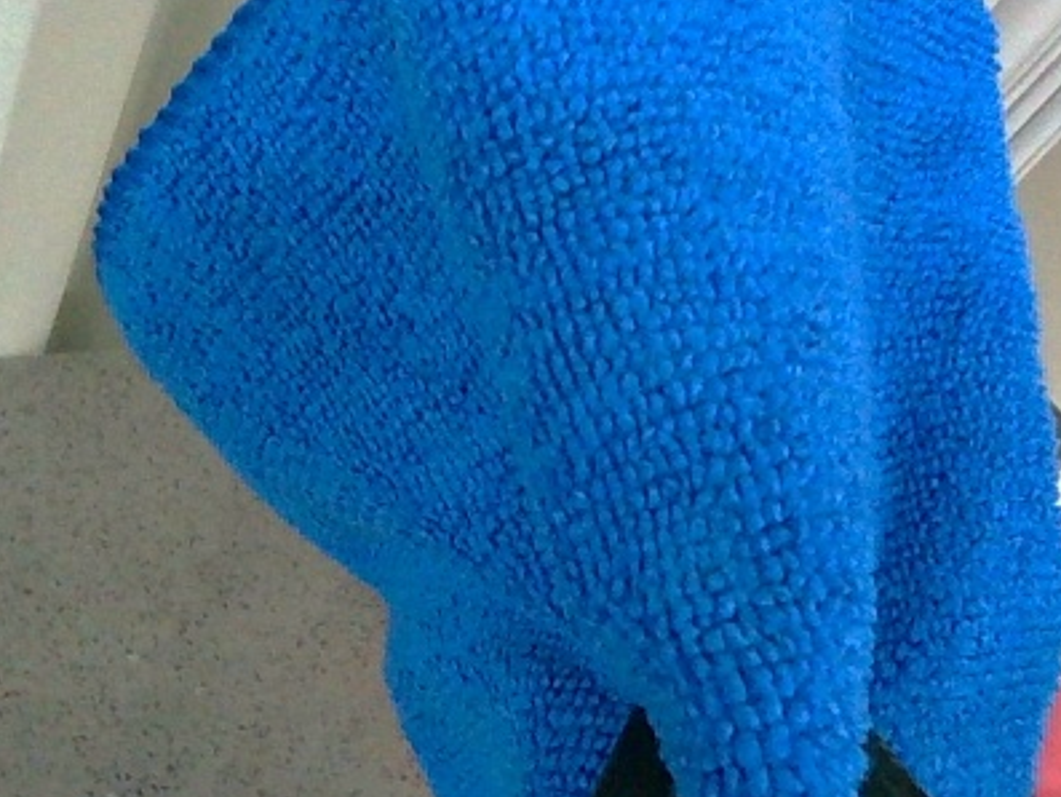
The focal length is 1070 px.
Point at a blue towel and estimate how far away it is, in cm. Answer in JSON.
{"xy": [570, 247], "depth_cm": 8.6}
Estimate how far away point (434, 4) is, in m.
0.09
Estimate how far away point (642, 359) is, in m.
0.08
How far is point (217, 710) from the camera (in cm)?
41.7
